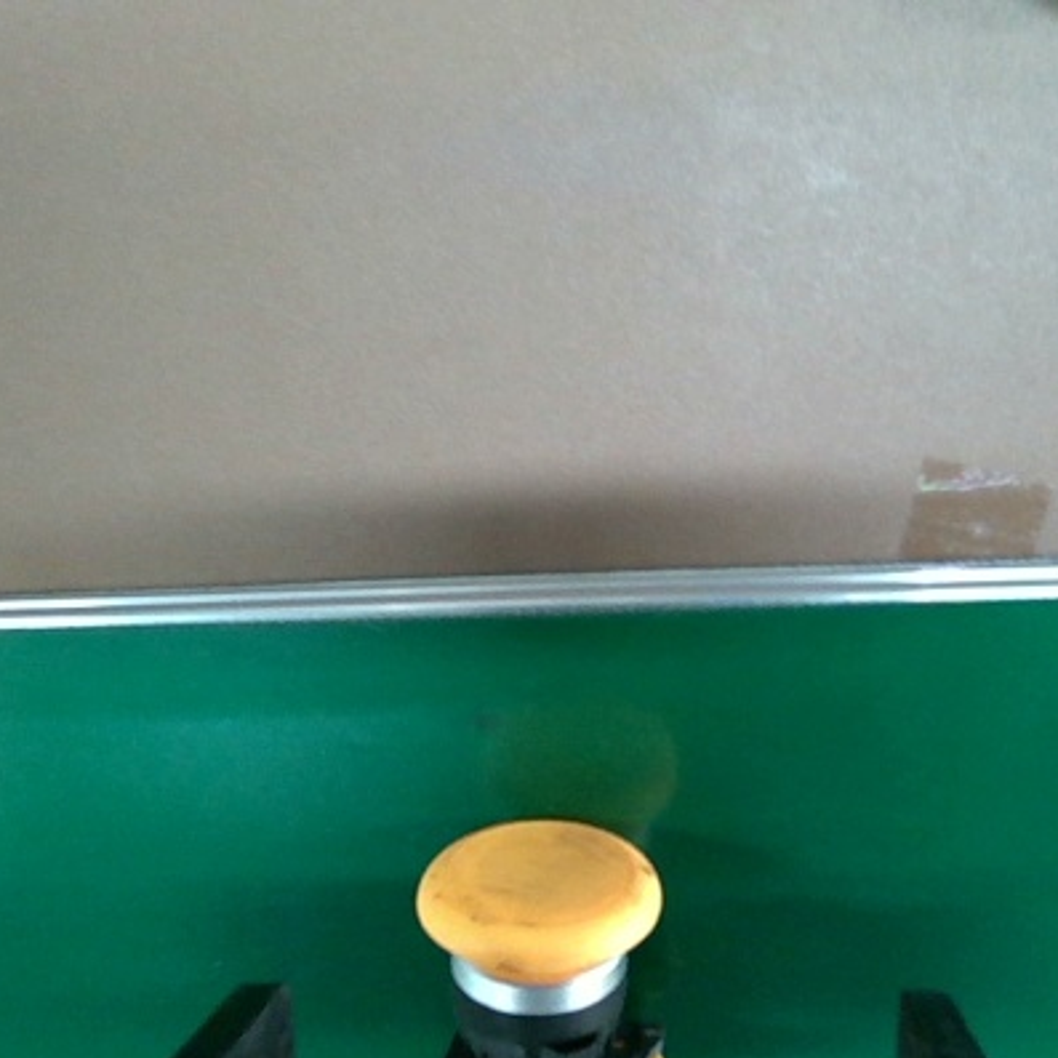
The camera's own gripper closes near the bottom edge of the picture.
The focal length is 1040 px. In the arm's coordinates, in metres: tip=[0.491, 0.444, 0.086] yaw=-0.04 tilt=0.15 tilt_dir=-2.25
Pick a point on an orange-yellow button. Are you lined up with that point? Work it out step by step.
Orange-yellow button: at (542, 904)
Where the gripper would land: (608, 1005)
Gap right in the image ≈ -0.011 m
Gap up in the image ≈ 0.018 m
Image right, in the arm's axes = (cos(yaw), sin(yaw)) = (cos(-0.04), sin(-0.04)) = (0.999, -0.040)
Image up, in the arm's axes = (-sin(yaw), cos(yaw)) = (0.040, 0.999)
Move = gap right * image right + gap up * image up = -0.011 * (0.999, -0.040) + 0.018 * (0.040, 0.999) = (-0.010, 0.018) m
New position = tip + move = (0.491, 0.444) + (-0.010, 0.018) = (0.481, 0.462) m
Length of the move = sqrt((-0.010)^2 + 0.018^2) = 0.021 m
Lined up (within 0.02 m)? 0.021 >= 0.02, so no
